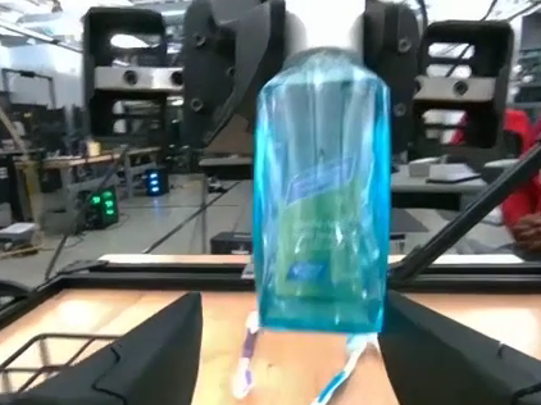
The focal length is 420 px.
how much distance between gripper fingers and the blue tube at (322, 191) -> 3.2 centimeters
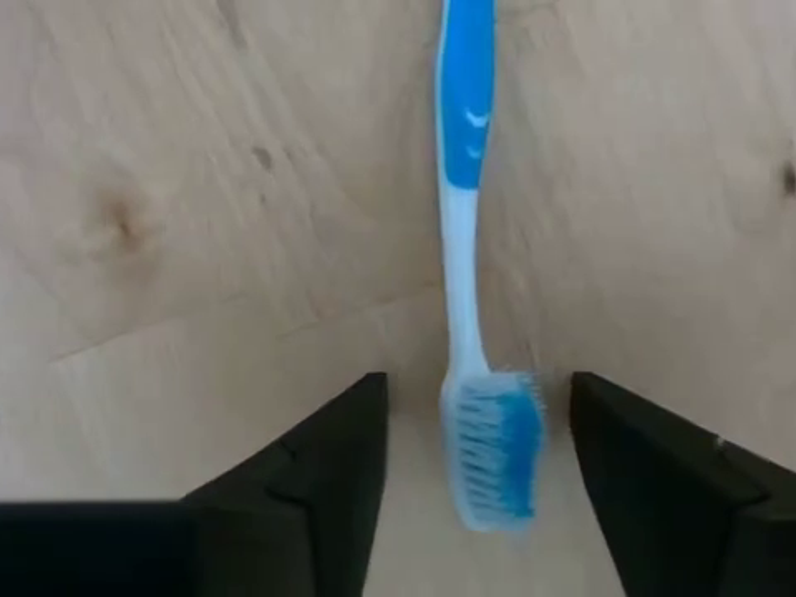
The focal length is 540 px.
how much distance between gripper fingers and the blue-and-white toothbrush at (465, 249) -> 3.2 centimeters
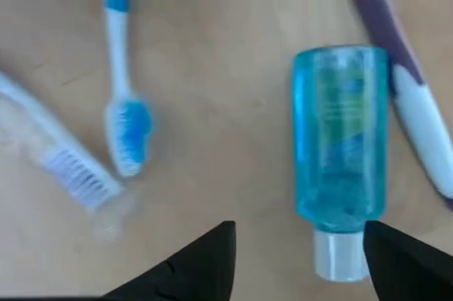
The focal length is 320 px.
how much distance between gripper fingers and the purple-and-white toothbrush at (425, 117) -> 7.1 centimeters
